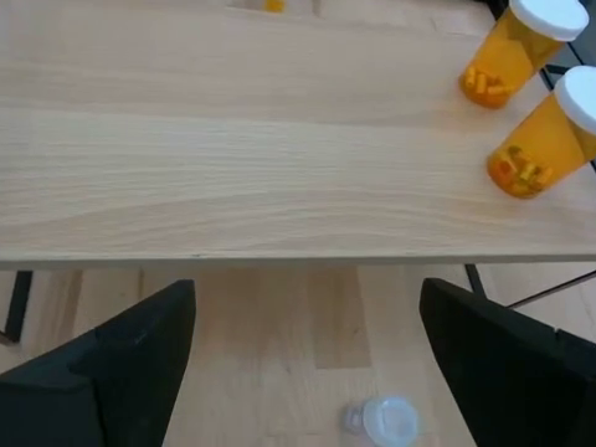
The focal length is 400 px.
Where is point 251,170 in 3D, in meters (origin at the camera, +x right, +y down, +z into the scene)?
(-0.025, -0.028, 0.215)

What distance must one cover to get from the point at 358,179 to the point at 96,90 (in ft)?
0.511

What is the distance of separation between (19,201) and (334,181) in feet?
0.516

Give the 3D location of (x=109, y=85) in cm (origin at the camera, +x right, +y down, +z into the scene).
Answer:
(-10.8, -7.9, 22.1)

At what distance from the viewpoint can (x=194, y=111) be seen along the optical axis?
22.6 cm

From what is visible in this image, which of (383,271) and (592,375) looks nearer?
(592,375)

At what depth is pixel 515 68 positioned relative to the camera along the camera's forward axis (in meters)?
0.263

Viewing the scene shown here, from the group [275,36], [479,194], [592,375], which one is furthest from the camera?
[275,36]

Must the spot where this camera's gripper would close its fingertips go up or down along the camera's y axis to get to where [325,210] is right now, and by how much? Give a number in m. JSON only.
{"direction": "up", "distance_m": 0.026}

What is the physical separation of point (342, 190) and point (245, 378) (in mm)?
169

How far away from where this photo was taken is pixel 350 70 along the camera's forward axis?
0.275 m

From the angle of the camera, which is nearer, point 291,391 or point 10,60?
point 10,60

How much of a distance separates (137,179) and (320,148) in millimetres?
104

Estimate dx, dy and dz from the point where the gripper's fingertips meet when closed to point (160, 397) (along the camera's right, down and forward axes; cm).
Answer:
(-3.0, 1.7, -2.9)

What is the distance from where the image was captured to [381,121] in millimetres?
258

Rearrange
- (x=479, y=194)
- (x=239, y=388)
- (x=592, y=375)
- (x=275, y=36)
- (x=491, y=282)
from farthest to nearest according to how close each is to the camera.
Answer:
(x=491, y=282)
(x=239, y=388)
(x=275, y=36)
(x=479, y=194)
(x=592, y=375)

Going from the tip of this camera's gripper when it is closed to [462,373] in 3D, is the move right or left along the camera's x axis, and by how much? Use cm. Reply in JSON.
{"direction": "right", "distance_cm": 3.3}

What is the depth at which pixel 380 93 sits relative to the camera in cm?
27.0

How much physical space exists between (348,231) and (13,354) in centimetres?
25.1

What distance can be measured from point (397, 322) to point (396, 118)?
7.13 inches

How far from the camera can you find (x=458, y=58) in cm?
30.8

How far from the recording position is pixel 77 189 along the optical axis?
0.186 meters

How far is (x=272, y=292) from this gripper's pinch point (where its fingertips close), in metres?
0.235

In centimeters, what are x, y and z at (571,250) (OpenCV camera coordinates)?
(15.7, 1.5, 24.3)

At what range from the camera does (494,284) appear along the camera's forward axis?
396 mm

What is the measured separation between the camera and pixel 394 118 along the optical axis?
10.29 inches

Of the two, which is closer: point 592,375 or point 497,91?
point 592,375
